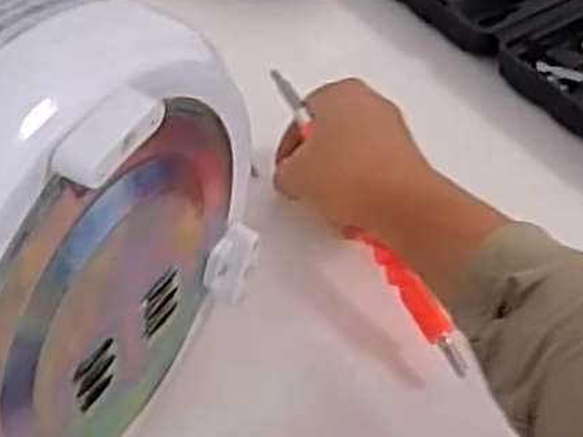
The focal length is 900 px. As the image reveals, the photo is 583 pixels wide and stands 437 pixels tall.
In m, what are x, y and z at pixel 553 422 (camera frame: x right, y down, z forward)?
(0.092, 0.072, 0.314)

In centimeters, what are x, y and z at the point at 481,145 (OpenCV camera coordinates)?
(12.1, -4.6, 56.4)

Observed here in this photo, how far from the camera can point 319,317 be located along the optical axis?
1.514 ft

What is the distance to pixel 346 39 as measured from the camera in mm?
637

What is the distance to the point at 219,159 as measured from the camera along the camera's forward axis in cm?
35.8

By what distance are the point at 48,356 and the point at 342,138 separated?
0.624ft

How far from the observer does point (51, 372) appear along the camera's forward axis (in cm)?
29.3

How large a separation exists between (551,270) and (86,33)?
0.604 ft

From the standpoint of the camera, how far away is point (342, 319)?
1.518 feet

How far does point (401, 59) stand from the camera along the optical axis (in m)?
0.617

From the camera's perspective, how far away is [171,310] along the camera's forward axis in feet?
1.171

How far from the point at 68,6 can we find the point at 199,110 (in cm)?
6.3

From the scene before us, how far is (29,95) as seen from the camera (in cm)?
25.2

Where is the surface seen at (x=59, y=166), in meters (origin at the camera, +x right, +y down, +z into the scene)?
(-0.064, -0.015, 0.255)

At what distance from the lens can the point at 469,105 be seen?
0.587 metres

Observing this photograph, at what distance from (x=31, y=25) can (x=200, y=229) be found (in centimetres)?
12.2
